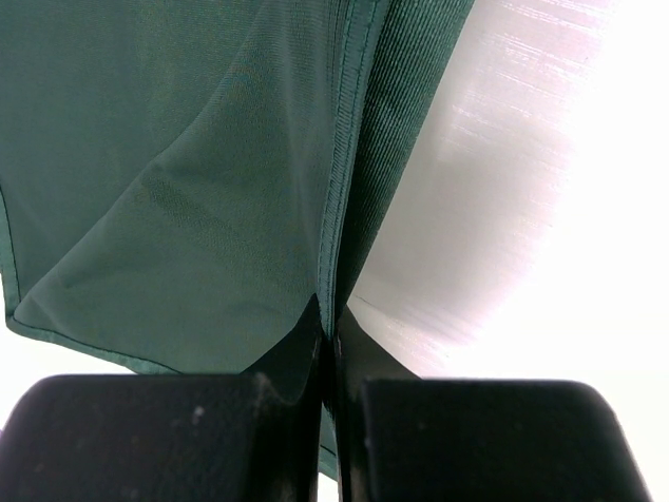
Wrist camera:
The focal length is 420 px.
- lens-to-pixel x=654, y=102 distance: 9.3 cm
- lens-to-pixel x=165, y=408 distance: 3.2 cm
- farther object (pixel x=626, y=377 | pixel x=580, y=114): Pixel x=626, y=377
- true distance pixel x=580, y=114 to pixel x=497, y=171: 2.3 cm
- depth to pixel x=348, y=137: 11.8 cm
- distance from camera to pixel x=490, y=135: 11.1 cm
